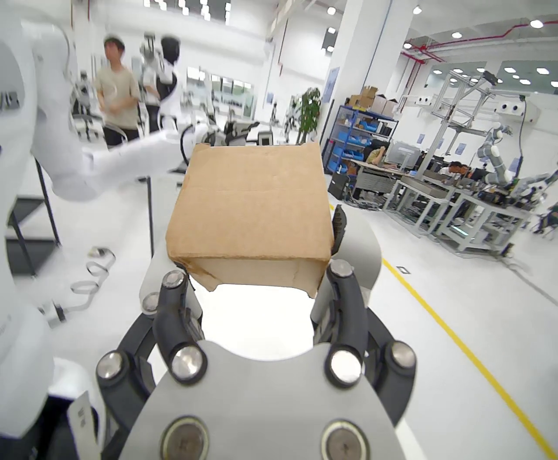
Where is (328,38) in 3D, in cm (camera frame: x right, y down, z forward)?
(167.1, -512.6, 547.3)

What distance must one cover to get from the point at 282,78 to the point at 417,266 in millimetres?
6051

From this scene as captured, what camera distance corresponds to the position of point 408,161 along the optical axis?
12.796 ft

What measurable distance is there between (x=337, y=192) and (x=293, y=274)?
4299 millimetres

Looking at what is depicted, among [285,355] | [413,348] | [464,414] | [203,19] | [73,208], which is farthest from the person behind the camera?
[203,19]

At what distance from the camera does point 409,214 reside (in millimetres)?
3905

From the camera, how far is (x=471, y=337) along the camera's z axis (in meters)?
1.590

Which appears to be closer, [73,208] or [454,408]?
[454,408]

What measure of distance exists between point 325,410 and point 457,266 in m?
3.618

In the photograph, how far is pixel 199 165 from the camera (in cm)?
12.6

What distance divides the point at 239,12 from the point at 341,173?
514.3 centimetres

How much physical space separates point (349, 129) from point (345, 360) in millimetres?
4966

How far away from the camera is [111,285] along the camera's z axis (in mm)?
1450

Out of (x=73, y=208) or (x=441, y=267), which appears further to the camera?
(x=441, y=267)

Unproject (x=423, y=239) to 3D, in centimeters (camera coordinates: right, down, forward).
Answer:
(243.4, 23.0, 316.8)

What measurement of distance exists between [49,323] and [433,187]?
478.1 centimetres

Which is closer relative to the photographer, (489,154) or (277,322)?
(277,322)

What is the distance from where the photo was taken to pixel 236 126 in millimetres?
405

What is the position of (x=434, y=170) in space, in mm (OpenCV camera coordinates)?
(3199, -1044, 3848)

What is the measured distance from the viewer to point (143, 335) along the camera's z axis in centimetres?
7.7

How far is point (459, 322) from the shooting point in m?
1.727

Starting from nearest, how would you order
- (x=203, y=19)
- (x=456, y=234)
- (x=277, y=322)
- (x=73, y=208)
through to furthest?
(x=277, y=322) → (x=73, y=208) → (x=456, y=234) → (x=203, y=19)

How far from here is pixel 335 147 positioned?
4.698 metres
